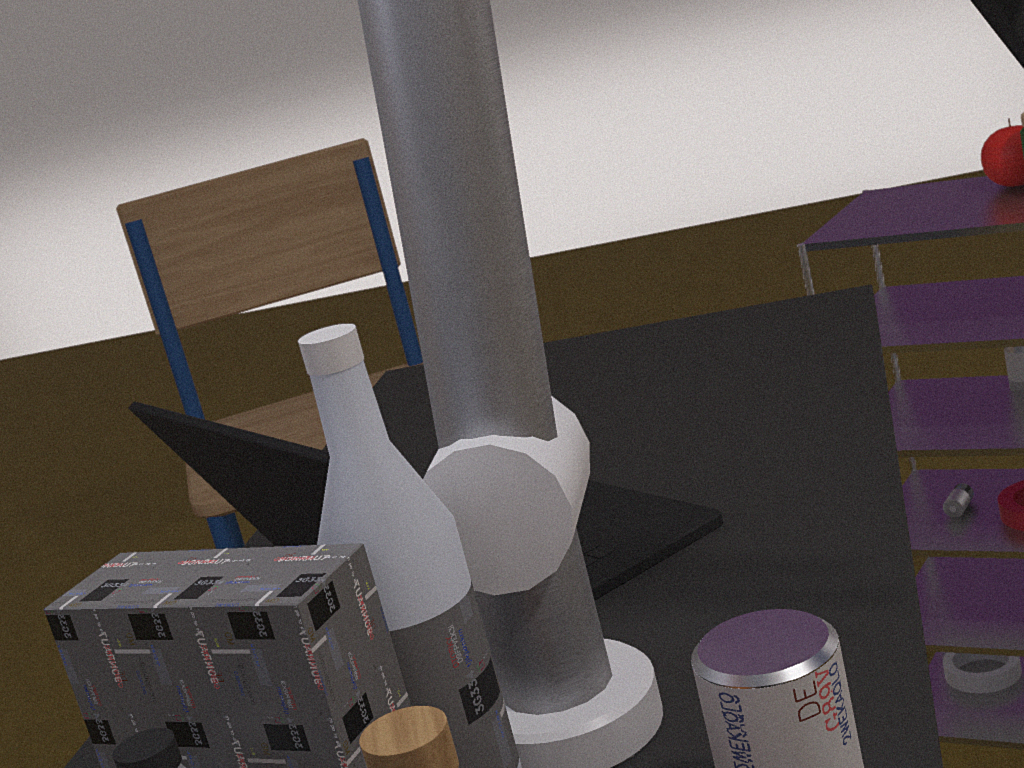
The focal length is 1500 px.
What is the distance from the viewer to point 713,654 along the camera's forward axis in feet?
2.457

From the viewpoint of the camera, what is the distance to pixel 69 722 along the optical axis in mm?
2632

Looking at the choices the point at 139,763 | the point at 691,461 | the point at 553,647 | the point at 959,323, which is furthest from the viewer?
the point at 959,323

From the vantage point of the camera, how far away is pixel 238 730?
0.740 m

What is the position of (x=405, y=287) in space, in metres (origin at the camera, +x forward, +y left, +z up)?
(5.373, 0.381, 0.346)

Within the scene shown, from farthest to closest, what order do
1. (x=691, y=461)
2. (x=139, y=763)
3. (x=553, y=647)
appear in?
(x=691, y=461) → (x=553, y=647) → (x=139, y=763)

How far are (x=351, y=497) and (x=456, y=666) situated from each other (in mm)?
106

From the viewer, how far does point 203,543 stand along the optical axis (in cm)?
333.8

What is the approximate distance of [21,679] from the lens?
9.388 feet

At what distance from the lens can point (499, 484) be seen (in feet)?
2.706

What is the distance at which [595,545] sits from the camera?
1155mm

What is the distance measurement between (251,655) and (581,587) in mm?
231

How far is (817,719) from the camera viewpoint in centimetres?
72.5

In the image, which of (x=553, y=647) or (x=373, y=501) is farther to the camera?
(x=553, y=647)

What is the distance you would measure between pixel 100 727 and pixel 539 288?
13.548 ft

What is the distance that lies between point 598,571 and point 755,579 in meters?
0.118

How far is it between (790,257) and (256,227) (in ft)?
7.828

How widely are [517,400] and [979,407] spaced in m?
1.218

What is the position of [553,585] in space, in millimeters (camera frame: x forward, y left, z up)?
(863, -24, -116)

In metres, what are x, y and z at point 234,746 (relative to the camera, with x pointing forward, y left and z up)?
(0.746, 0.138, -0.180)

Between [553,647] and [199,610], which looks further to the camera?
[553,647]

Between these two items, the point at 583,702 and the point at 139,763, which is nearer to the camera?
the point at 139,763

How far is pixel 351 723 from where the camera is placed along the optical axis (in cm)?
72.5
